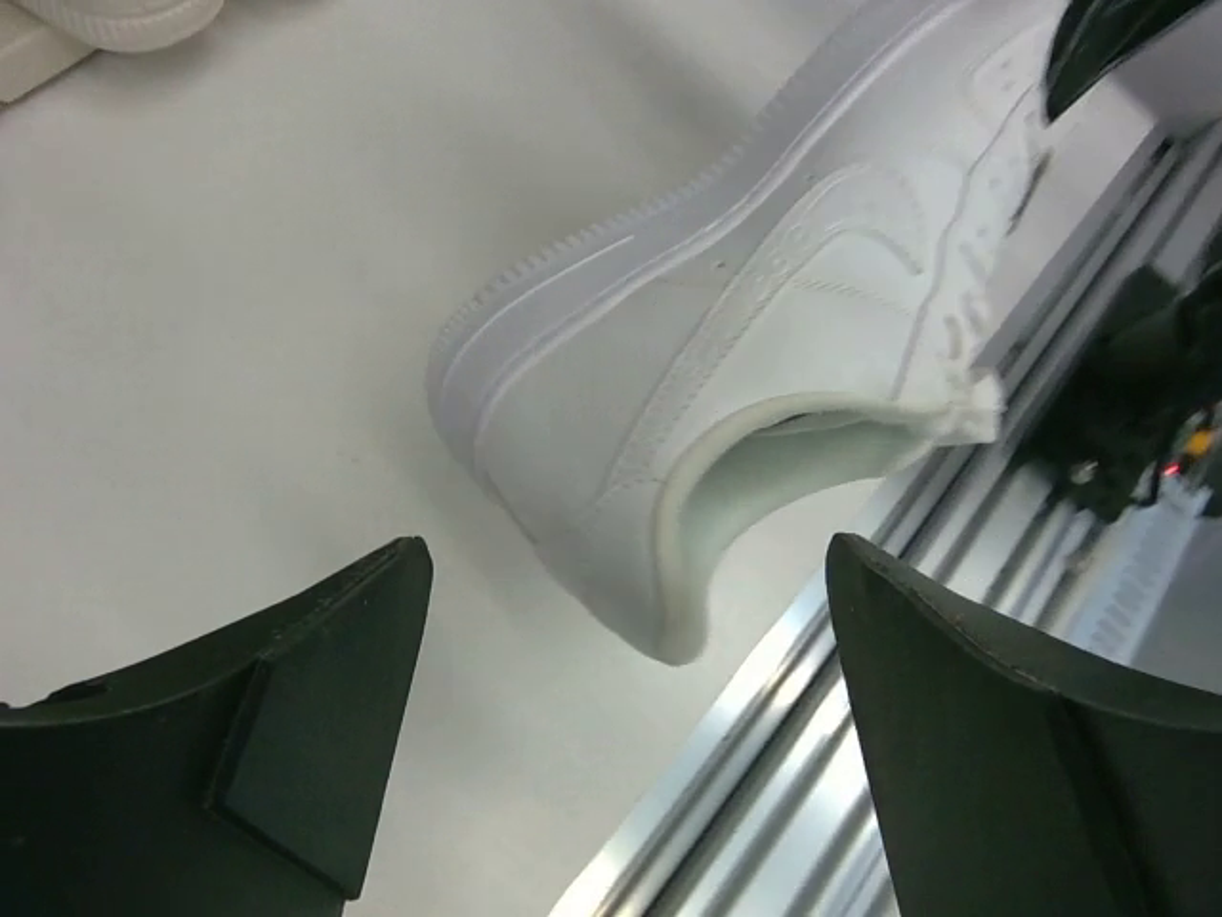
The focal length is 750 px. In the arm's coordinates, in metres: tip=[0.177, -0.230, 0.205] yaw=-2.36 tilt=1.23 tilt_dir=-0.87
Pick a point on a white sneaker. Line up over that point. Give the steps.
White sneaker: at (749, 344)
Going straight down, the gripper lands at: (534, 652)
Offset right in the image ≈ 0.037 m
Offset up in the image ≈ 0.063 m
Image right, in the arm's axes = (cos(yaw), sin(yaw)) = (cos(-2.36), sin(-2.36)) = (-0.710, -0.704)
Image up, in the arm's axes = (-sin(yaw), cos(yaw)) = (0.704, -0.710)
Move = offset right × image right + offset up × image up = 0.037 × (-0.710, -0.704) + 0.063 × (0.704, -0.710) = (0.018, -0.071) m
Target = tip + move = (0.177, -0.230) + (0.018, -0.071) = (0.195, -0.301) m
Length of the move = √(0.018² + (-0.071)²) = 0.073 m
Lined up to begin with (within 0.02 m)? 0.073 ≥ 0.02, so no
